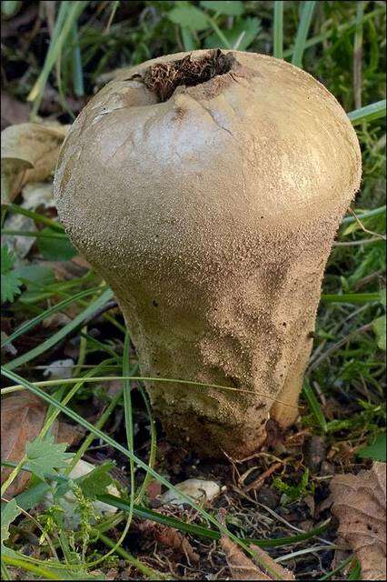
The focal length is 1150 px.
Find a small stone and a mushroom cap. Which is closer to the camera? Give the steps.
Small stone: pixel (193, 492), depth ≈ 31.9 cm
Mushroom cap: pixel (204, 160), depth ≈ 25.8 cm
Depths: 25.8 < 31.9
Answer: mushroom cap
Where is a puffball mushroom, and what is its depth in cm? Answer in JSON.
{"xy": [213, 230], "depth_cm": 26.1}
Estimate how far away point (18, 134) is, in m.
0.434
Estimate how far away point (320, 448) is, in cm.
33.8
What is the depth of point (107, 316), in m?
0.379
